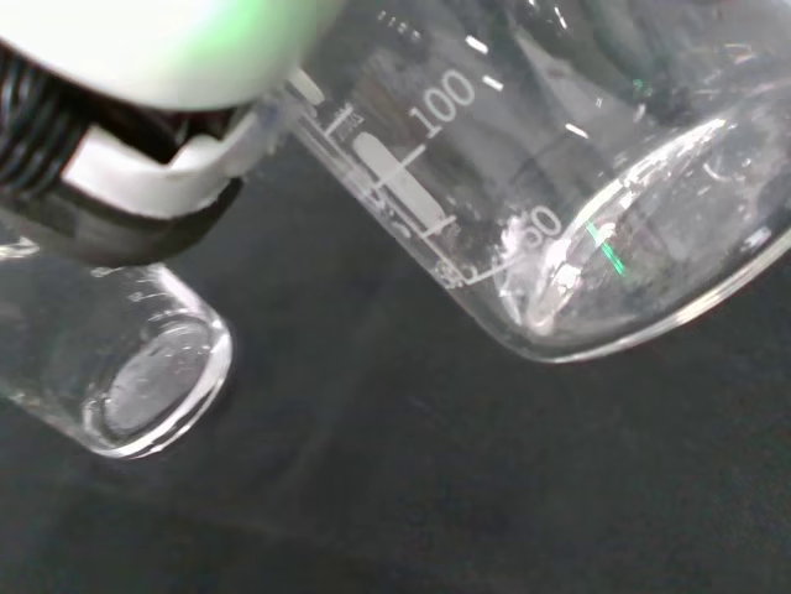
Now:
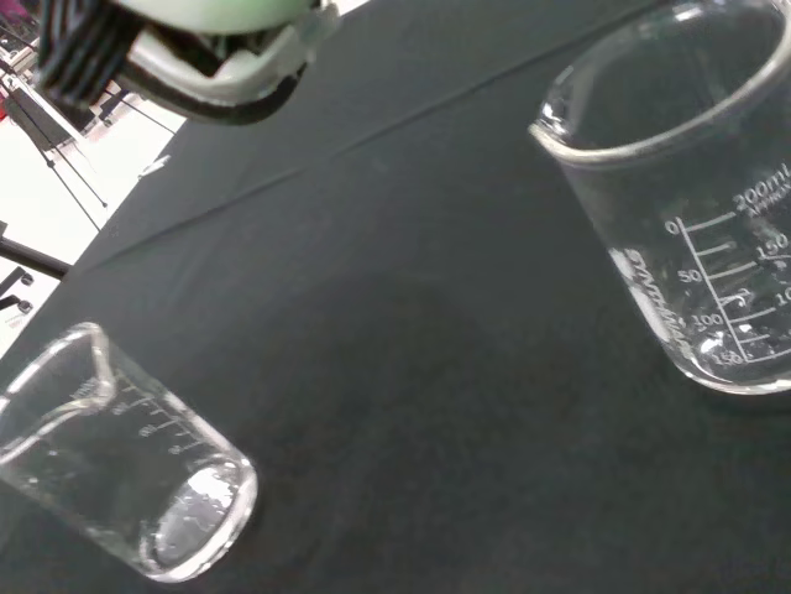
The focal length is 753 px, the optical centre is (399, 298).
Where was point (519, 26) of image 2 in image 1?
out of view
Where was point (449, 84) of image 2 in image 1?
out of view
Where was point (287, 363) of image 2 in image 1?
[284, 198]
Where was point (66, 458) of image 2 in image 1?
out of view
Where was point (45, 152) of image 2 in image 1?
out of view
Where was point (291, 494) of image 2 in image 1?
[273, 372]
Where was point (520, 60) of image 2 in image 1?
out of view
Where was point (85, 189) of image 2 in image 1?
out of view
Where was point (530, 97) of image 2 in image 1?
out of view
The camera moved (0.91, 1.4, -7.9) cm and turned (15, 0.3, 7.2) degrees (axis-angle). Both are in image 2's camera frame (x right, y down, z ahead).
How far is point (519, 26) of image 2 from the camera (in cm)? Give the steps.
Match in image 1: out of view, so can't triangulate
Depth by eye ≈ 55.7 cm
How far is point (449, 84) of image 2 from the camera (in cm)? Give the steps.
Match in image 1: out of view, so can't triangulate
Depth by eye ≈ 55.7 cm
